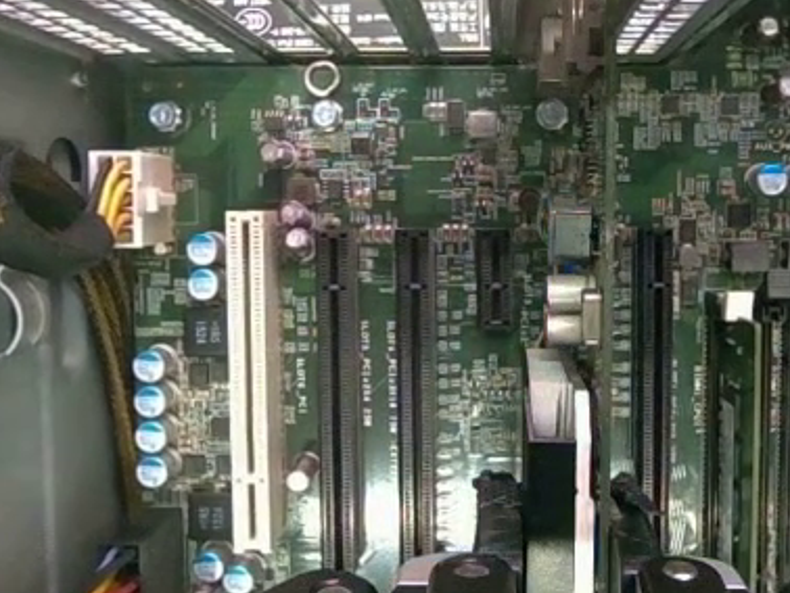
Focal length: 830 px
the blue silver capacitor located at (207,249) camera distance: 20.8 cm.
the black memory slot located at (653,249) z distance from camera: 21.5 cm.
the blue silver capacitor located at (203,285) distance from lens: 20.8 cm.
